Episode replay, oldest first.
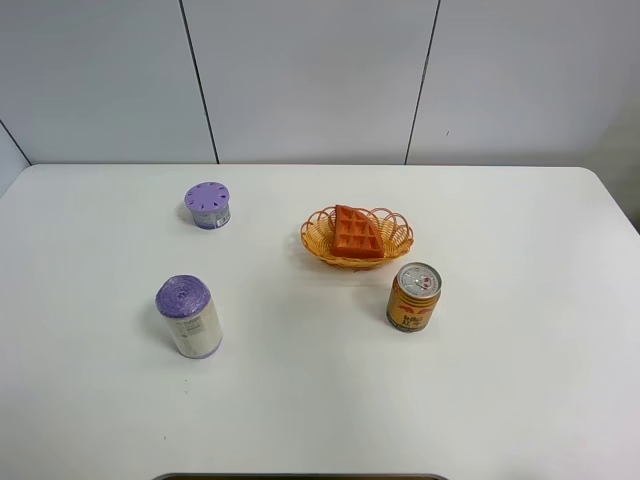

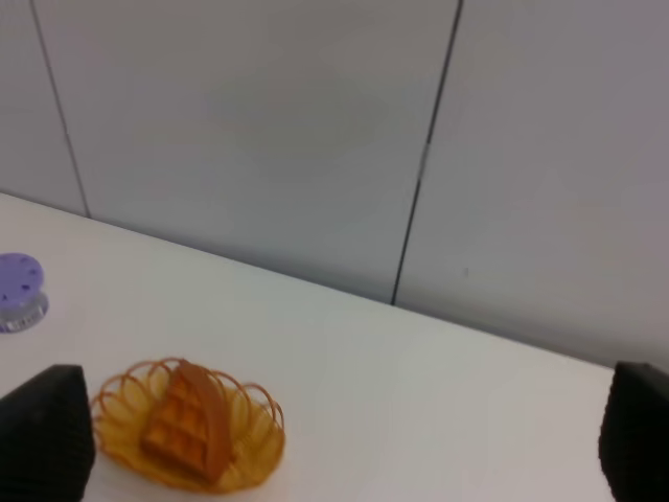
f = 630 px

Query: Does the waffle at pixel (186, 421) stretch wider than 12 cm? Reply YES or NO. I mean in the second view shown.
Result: NO
